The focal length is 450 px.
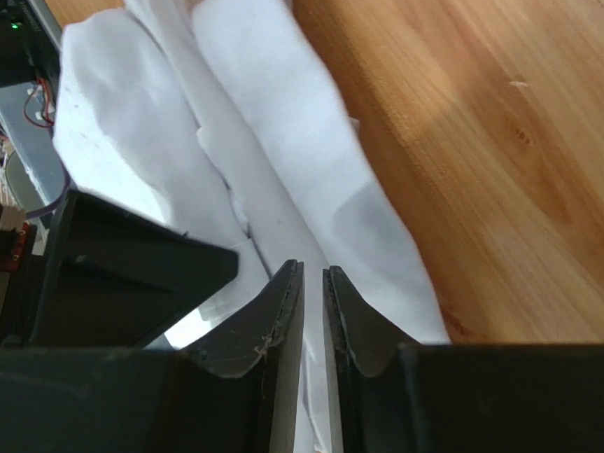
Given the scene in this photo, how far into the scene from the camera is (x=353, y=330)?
0.087 metres

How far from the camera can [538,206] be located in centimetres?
11.6

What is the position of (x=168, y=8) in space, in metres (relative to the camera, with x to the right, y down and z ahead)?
(-0.050, -0.082, 0.168)

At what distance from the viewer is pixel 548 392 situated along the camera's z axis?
0.104ft

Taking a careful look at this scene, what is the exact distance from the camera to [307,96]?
15.1 cm

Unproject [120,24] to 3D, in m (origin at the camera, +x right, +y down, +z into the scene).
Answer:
(-0.070, -0.078, 0.173)

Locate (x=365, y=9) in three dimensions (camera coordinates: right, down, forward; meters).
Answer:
(0.019, -0.065, 0.132)

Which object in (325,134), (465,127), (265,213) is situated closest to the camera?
(465,127)

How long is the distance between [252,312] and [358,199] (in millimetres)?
64

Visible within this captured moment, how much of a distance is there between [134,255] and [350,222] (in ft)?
0.271

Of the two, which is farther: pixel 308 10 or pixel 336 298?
pixel 308 10

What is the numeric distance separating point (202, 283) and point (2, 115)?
2.741 feet

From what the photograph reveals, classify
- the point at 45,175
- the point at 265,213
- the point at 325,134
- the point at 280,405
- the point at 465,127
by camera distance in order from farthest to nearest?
the point at 45,175, the point at 265,213, the point at 325,134, the point at 465,127, the point at 280,405

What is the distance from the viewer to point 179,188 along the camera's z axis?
176mm

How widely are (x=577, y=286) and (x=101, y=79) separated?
0.574 ft

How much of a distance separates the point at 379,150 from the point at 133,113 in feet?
0.311

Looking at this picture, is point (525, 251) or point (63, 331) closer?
point (525, 251)

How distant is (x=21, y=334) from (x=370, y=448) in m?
0.140

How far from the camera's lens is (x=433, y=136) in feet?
0.434

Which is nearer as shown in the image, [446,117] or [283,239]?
[446,117]

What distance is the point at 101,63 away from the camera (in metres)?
0.172

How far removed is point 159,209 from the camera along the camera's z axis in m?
0.180

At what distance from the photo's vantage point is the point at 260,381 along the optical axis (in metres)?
0.060
